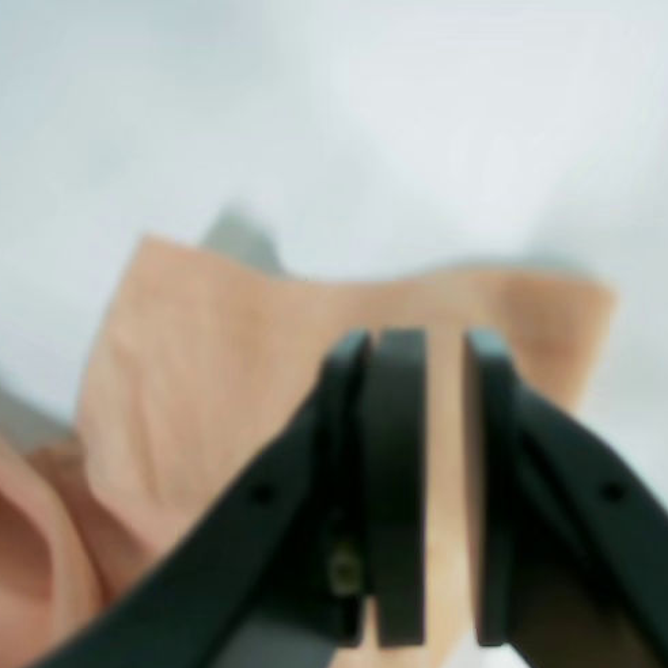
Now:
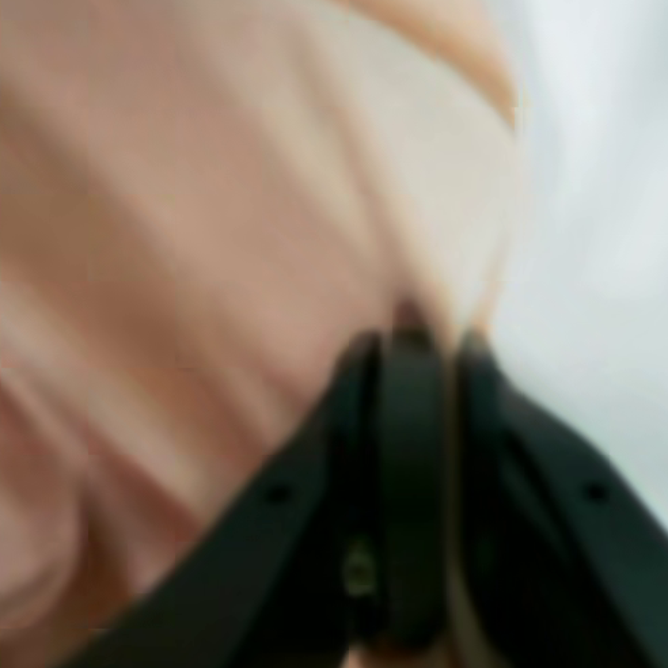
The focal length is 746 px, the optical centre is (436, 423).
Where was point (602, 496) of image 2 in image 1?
on the gripper
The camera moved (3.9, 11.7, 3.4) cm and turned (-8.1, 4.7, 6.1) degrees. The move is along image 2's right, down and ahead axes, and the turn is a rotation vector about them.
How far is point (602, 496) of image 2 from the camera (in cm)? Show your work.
Same point in image 1: it moves with the camera, so can't triangulate
Estimated depth ≈ 8.5 cm
